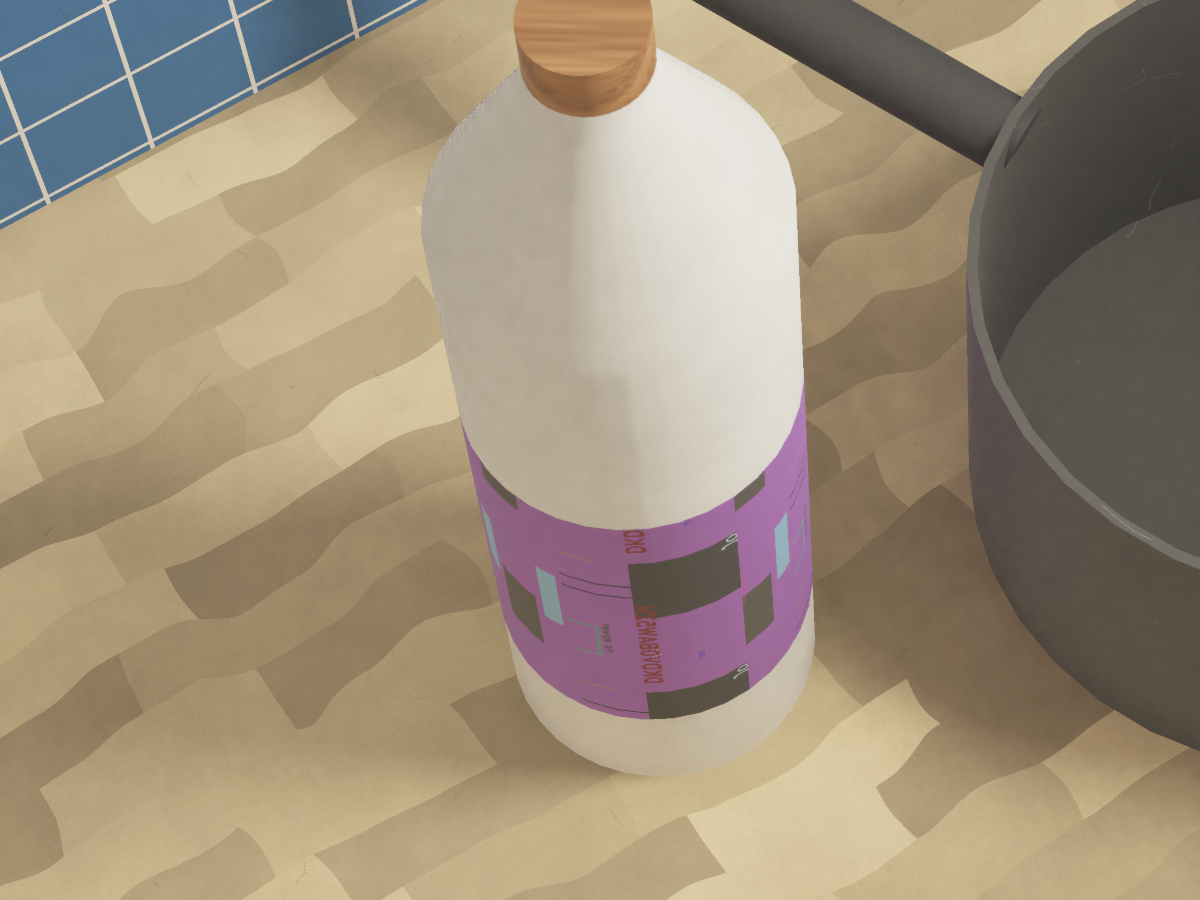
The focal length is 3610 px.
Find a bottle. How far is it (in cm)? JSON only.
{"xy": [631, 388], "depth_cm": 82.8}
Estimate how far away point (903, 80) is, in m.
0.99
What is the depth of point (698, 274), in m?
0.81
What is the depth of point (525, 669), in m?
1.01
